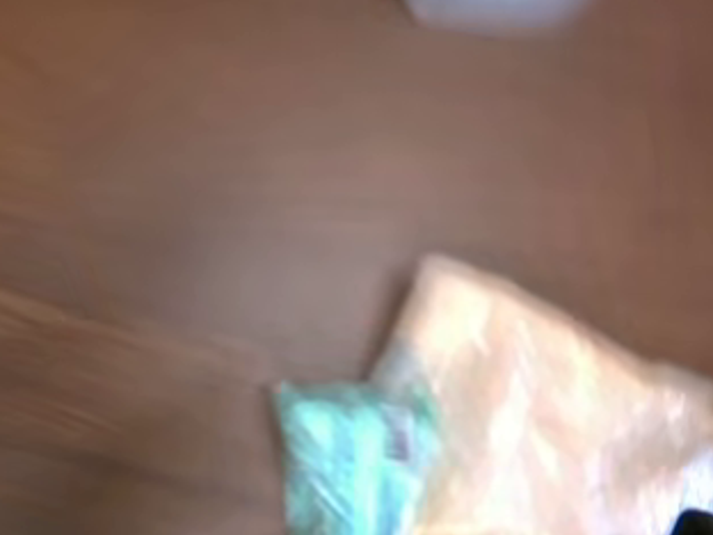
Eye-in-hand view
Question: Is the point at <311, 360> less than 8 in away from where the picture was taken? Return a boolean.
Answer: False

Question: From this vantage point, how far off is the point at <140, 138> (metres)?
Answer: Approx. 0.382 m.

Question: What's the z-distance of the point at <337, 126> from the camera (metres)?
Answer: Approx. 0.408 m.

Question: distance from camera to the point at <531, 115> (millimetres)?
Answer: Approx. 434 mm.

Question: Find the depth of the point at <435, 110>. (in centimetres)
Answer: Approx. 42.2 cm.

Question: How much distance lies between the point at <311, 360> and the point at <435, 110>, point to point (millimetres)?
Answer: Approx. 151 mm.

